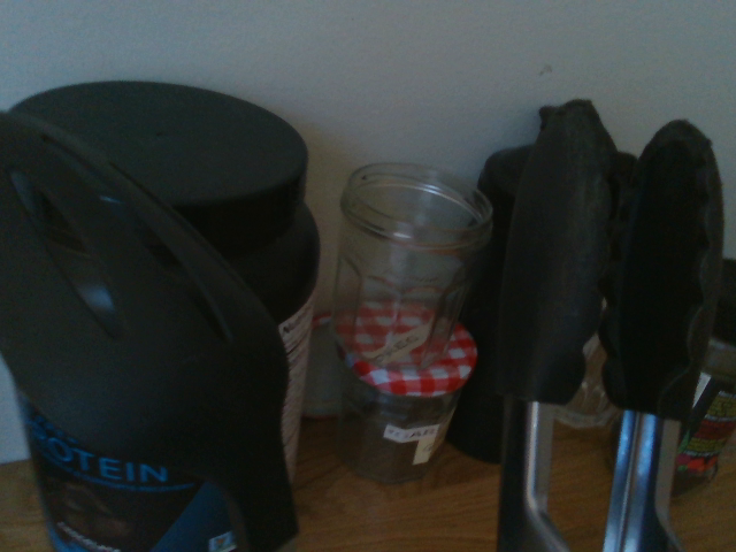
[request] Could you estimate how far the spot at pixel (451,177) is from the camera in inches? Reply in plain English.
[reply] The spot at pixel (451,177) sits 17.0 inches from the camera.
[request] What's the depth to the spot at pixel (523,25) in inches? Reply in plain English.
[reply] The spot at pixel (523,25) appears at a camera distance of 16.2 inches.
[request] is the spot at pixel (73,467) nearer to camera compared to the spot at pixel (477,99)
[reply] Yep.
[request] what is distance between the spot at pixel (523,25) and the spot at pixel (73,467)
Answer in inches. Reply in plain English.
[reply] The spot at pixel (523,25) and the spot at pixel (73,467) sit about 13.1 inches from each other.
